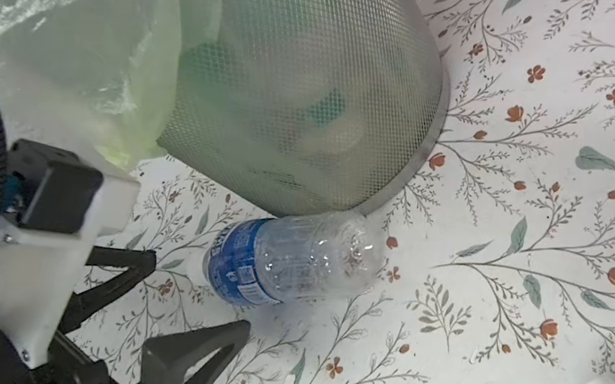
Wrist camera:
The depth of point column 480, row 140 is 398 millimeters.
From the lens, point column 170, row 327 is about 520 millimeters away.
The range from the camera to point column 267, row 352 is 434 millimeters.
Of point column 526, row 79 and point column 172, row 340, nearest the camera position is point column 172, row 340.
